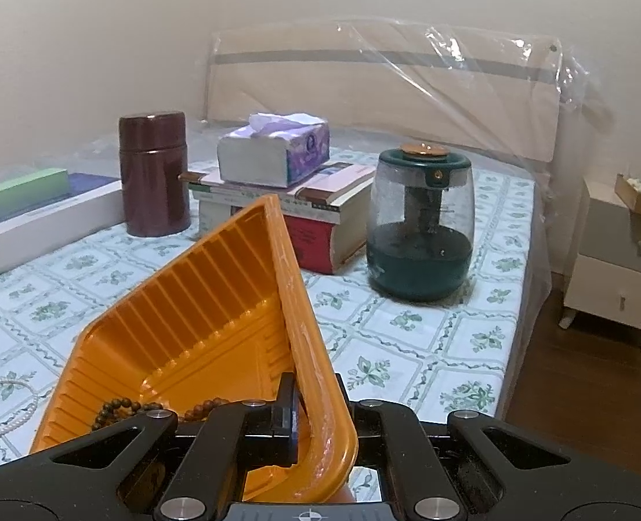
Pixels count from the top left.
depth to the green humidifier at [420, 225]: 44 centimeters
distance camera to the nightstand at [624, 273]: 113 centimeters
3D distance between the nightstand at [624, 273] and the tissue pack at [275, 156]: 121 centimeters
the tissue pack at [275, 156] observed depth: 49 centimeters
